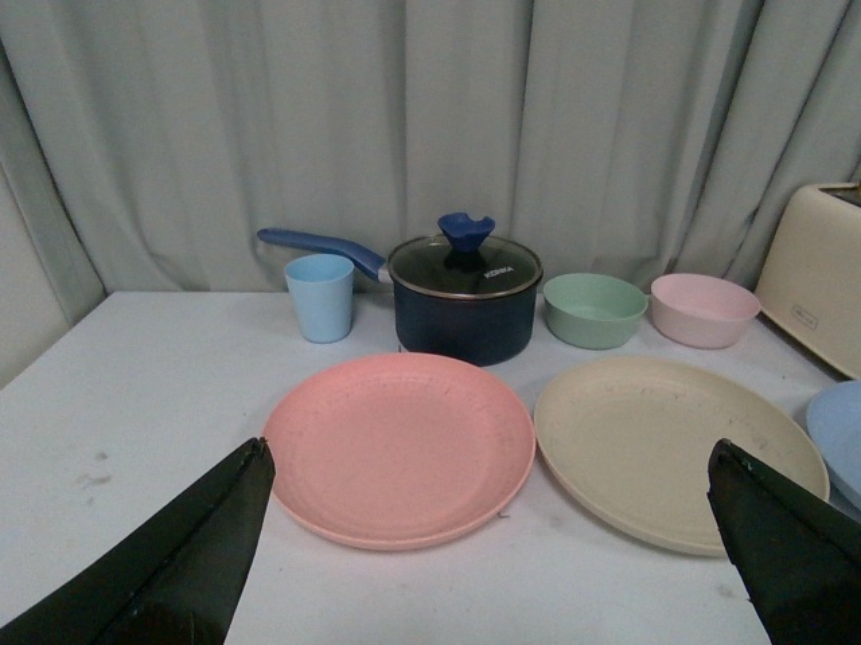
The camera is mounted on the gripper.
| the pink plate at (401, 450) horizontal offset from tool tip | 3 cm to the left |
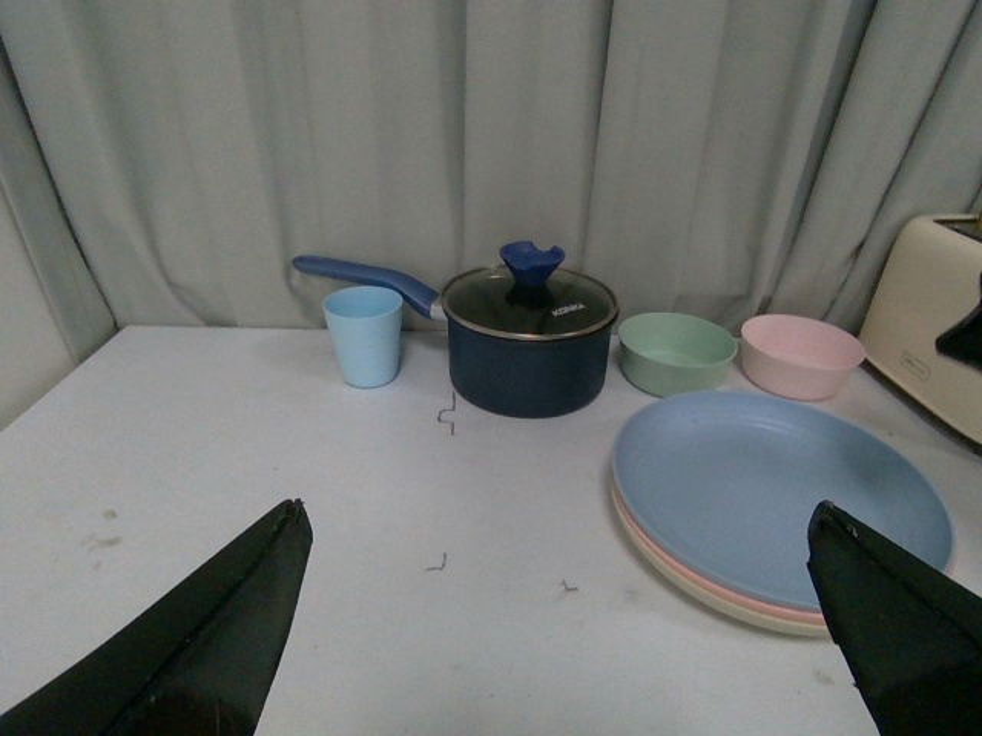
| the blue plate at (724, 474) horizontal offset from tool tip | 18 cm to the right |
